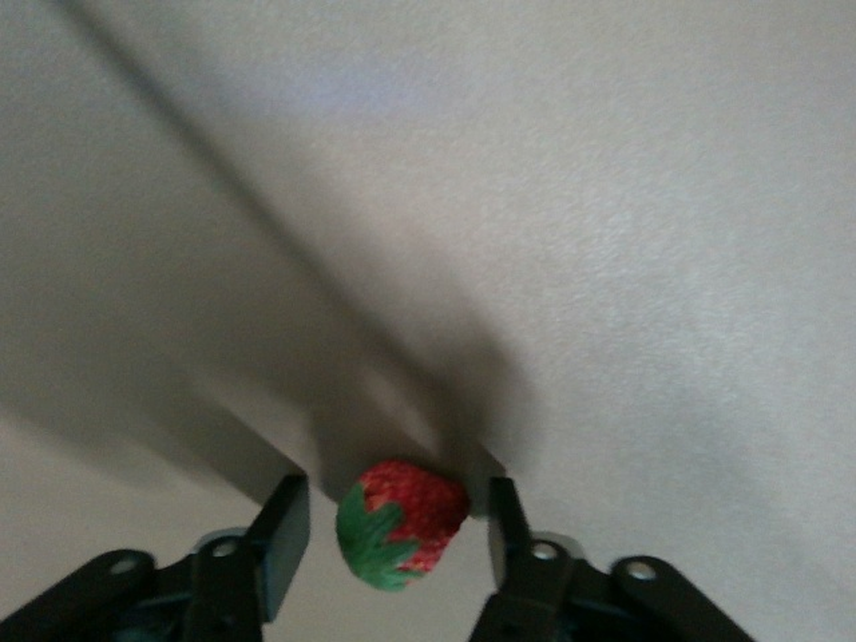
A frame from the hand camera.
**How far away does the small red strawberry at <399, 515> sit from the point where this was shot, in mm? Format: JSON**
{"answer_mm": 131}

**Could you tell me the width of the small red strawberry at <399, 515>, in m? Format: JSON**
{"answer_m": 0.029}

